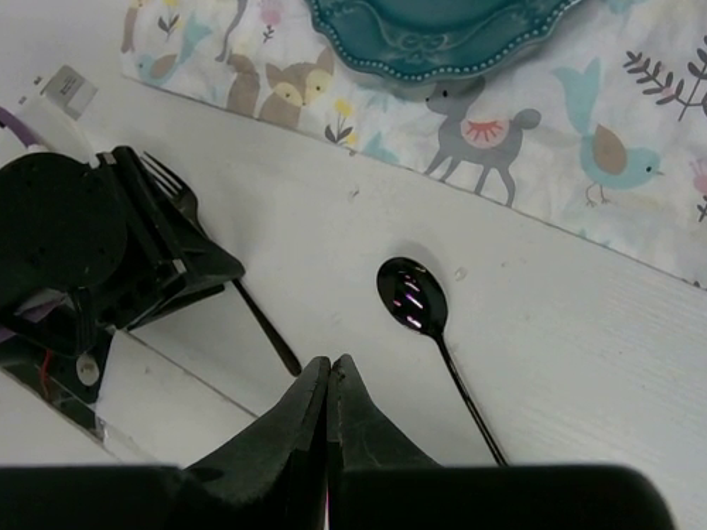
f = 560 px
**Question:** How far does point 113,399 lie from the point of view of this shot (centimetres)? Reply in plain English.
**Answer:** The distance from the camera to point 113,399 is 49.6 cm.

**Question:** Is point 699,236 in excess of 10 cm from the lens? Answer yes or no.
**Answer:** yes

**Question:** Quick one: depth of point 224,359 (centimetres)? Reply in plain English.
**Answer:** The camera is separated from point 224,359 by 43.4 cm.

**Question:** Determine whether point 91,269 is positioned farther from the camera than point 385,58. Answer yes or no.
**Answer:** no

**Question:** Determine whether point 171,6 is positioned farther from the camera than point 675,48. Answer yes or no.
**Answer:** yes

